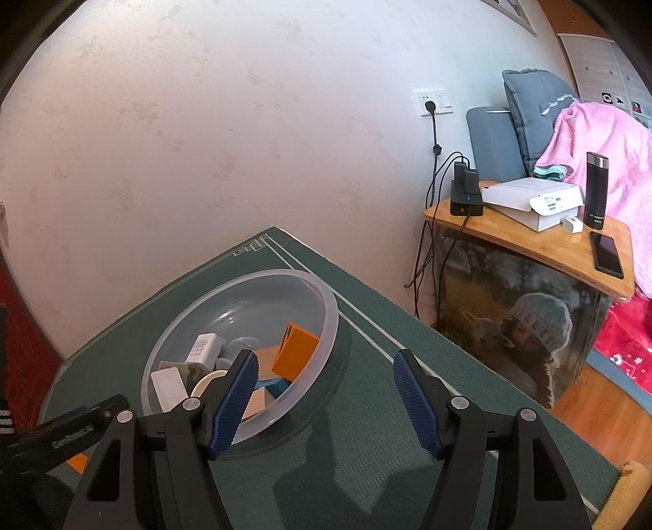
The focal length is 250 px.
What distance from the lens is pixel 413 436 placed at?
0.135 meters

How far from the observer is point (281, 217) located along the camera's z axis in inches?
22.59

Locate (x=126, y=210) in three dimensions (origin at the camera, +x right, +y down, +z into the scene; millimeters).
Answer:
(-457, -173, 413)

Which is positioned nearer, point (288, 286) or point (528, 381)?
point (288, 286)

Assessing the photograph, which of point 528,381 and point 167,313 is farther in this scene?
point 528,381

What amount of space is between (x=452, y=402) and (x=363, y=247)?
25.14 inches

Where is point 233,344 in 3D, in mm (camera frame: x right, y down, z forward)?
(-102, 62, 254)

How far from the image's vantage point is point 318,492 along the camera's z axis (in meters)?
0.119

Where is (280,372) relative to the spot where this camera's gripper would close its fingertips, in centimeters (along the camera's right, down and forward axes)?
(-3.8, 3.0, 5.6)

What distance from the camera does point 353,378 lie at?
0.189 m

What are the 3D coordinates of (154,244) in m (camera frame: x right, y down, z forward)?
(-0.399, -0.097, 0.472)

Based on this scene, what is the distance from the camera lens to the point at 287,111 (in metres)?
0.475

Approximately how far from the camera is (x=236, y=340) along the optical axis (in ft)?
0.837

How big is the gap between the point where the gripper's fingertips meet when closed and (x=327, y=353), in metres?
0.045

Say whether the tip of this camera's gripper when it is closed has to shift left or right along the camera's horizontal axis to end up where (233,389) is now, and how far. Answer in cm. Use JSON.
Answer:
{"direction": "left", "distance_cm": 3.6}

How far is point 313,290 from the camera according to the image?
0.831 feet

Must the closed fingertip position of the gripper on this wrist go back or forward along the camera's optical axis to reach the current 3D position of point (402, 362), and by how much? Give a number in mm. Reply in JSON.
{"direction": "back", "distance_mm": 28}

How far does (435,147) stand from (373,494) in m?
0.839

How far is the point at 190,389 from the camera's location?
19.9cm

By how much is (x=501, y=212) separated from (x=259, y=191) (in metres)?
0.602

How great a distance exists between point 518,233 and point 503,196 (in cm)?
11.3

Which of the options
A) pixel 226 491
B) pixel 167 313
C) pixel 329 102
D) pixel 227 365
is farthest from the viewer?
pixel 329 102

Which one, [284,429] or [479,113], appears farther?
[479,113]

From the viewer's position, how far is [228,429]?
7.3cm

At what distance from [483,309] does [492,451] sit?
64.5cm

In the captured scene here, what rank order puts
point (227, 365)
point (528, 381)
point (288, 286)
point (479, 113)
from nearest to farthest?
point (227, 365) < point (288, 286) < point (528, 381) < point (479, 113)

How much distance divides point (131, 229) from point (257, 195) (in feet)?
1.034
